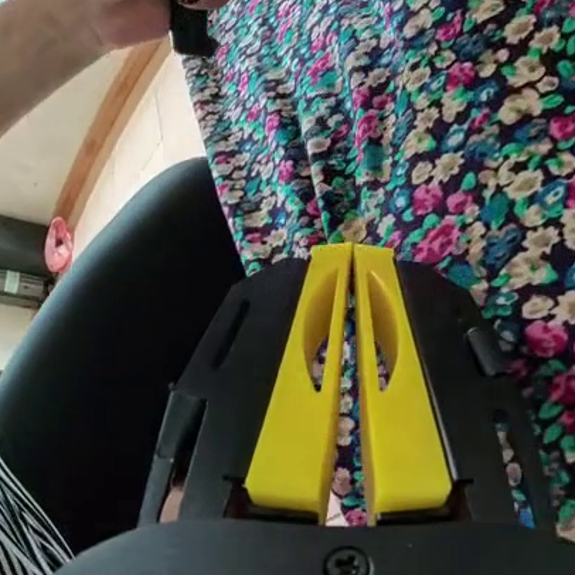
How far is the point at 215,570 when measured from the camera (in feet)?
0.156

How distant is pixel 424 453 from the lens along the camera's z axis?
0.215 ft

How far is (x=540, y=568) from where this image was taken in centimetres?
4.1

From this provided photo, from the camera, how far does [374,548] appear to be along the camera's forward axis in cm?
4.8
